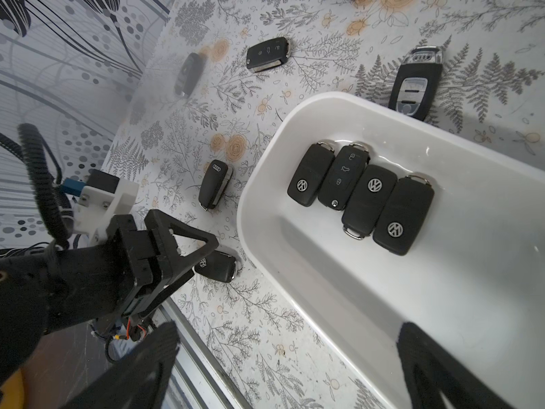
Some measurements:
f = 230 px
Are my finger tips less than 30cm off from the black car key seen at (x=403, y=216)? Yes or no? yes
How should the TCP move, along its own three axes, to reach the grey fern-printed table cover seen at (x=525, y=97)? 19.9cm right, 7.7cm up and 14.8cm forward
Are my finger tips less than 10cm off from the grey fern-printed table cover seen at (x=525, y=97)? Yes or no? no
